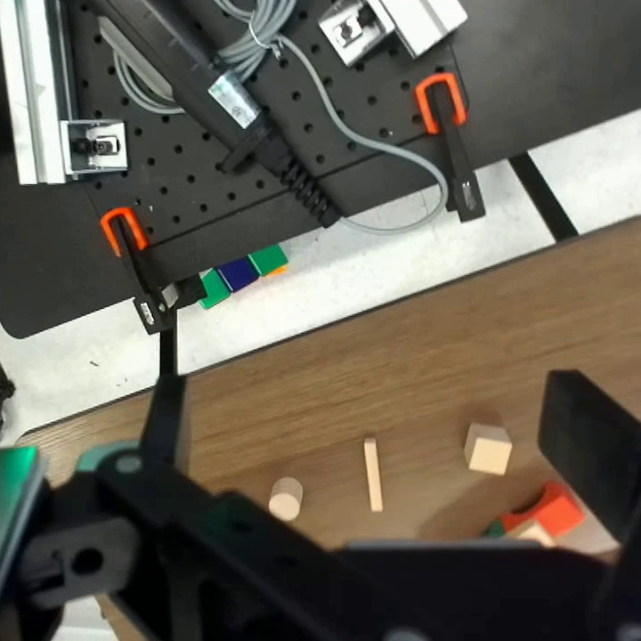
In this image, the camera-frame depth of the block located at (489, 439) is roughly 0.565 metres.
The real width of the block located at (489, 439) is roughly 0.037 metres.
